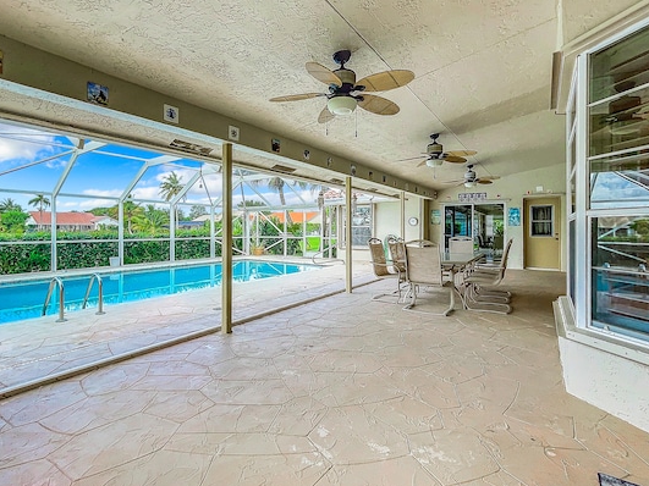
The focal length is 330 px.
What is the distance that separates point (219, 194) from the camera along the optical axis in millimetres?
12325

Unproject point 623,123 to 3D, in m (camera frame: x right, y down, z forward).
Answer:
(2.03, -0.82, 2.34)

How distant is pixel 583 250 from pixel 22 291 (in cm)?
984

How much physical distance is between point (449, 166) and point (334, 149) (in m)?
3.48

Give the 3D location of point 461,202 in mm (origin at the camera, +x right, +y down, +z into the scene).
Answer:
(4482, -1394, 11122)

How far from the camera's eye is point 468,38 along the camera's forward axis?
2609mm

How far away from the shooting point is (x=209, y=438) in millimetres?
1933

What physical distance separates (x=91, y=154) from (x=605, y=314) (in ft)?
33.1

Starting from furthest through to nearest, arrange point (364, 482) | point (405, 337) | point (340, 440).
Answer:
point (405, 337), point (340, 440), point (364, 482)

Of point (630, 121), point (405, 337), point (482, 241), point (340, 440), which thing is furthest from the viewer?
point (482, 241)

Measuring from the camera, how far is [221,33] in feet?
7.25

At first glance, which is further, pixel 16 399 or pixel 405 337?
pixel 405 337

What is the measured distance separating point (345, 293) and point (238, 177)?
7189 mm

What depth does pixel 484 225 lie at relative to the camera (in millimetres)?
11085

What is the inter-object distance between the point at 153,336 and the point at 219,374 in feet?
4.64

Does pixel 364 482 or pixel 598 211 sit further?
pixel 598 211

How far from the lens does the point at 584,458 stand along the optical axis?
187 cm

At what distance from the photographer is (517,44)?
9.07ft

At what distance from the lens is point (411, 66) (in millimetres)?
2974

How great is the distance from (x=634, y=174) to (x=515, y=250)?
8531 mm

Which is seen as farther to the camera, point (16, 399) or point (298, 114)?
point (298, 114)

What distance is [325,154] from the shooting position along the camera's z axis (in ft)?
19.0

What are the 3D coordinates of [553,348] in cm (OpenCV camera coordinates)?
(227, 105, 349)
